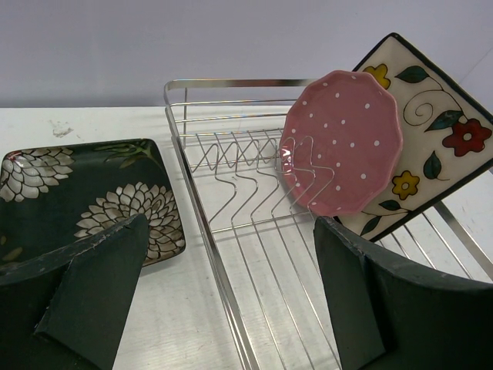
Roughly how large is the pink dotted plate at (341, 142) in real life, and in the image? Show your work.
True span ~ 18.7 cm
Edges: (341, 71), (341, 213)
Span in pixels = 213 - 71 = 142 px
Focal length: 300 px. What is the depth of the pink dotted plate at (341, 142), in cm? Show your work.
Distance from the camera = focal length * true span / span in pixels = 300 * 18.7 / 142 = 39.5 cm
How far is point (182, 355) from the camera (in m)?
0.315
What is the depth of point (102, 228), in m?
0.366
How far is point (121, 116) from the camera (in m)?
0.493
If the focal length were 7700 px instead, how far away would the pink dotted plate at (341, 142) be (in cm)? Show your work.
Distance from the camera = focal length * true span / span in pixels = 7700 * 18.7 / 142 = 1014.0 cm
